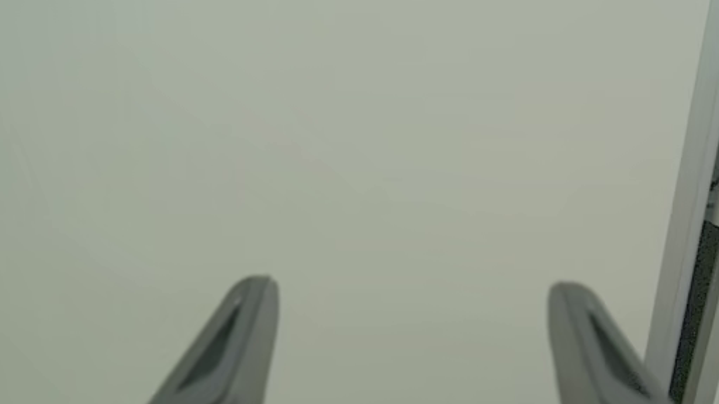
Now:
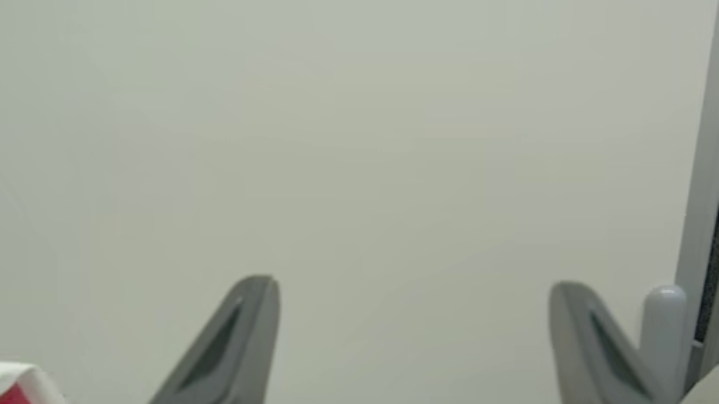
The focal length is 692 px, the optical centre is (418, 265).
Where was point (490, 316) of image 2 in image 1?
out of view
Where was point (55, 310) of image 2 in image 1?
out of view
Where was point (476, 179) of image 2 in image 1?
[439, 348]
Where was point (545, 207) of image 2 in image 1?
[503, 380]
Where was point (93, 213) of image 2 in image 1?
[66, 346]
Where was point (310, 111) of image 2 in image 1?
[287, 273]
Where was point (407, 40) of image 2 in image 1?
[385, 218]
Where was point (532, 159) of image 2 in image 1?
[494, 335]
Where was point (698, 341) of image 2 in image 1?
out of view
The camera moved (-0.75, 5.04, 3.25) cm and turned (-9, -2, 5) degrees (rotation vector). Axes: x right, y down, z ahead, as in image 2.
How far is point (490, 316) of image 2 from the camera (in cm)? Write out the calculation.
Same point in image 1: out of view, so can't triangulate
Depth by eye ≈ 69.5 cm
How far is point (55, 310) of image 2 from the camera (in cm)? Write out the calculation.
Same point in image 1: out of view, so can't triangulate
Depth by eye ≈ 70.4 cm
